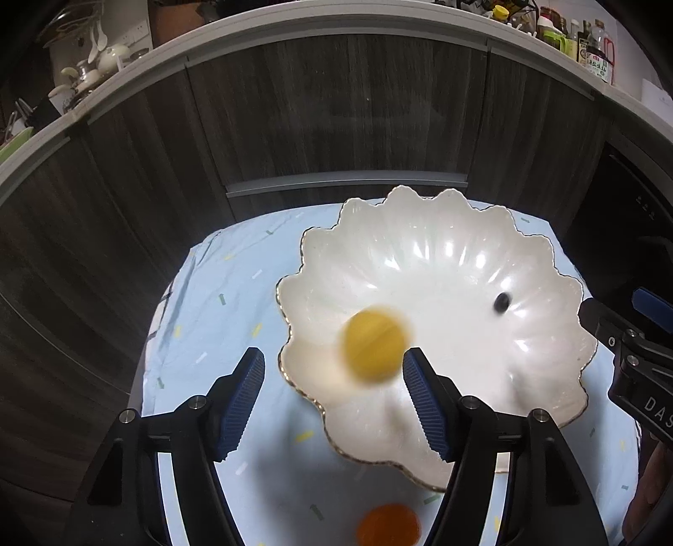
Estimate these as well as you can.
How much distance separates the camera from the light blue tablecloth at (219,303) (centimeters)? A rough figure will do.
26
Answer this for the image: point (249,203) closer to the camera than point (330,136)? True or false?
False.
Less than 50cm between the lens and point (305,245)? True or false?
True.
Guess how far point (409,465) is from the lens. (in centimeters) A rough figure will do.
12
